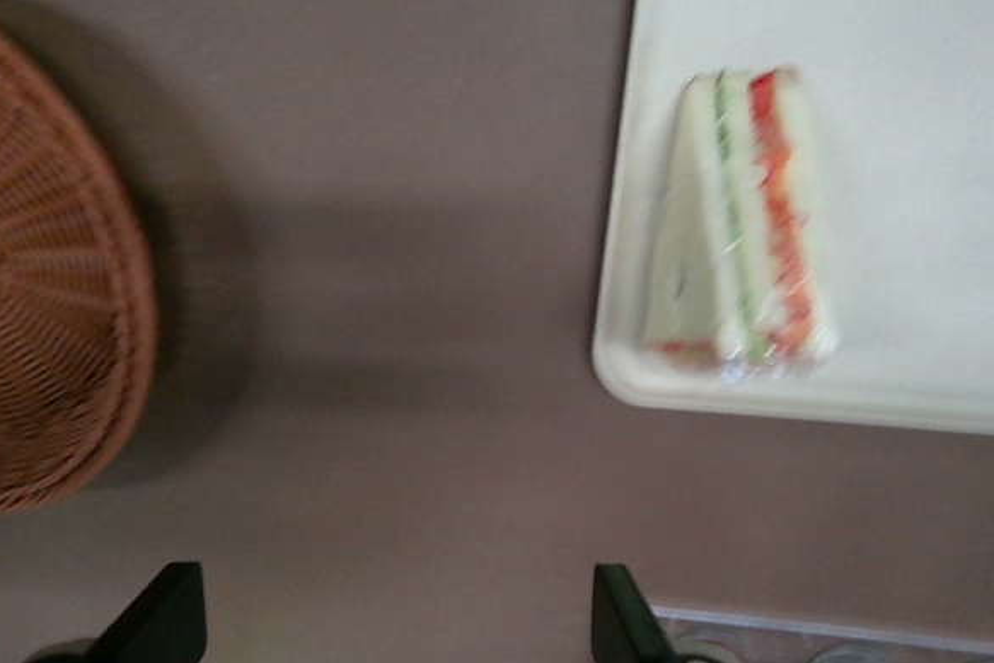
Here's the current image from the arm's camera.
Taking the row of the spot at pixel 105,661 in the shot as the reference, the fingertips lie above it.
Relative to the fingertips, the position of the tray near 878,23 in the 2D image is higher.
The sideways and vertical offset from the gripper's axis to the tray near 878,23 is 8.1in to the right and 7.1in up.
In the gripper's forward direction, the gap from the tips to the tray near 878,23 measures 6.5in.
